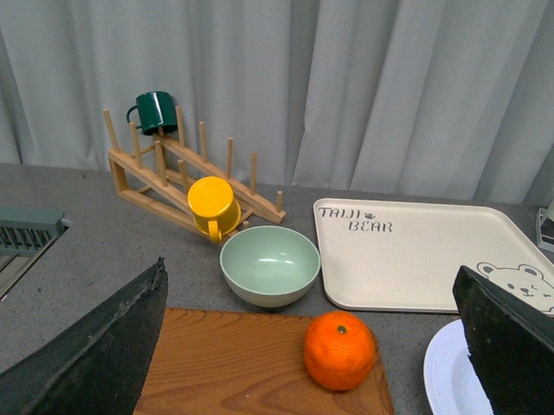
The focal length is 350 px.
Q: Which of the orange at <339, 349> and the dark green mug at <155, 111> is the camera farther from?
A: dark green mug
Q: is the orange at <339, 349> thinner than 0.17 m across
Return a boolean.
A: true
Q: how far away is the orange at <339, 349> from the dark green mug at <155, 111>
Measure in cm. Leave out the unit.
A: 53.9
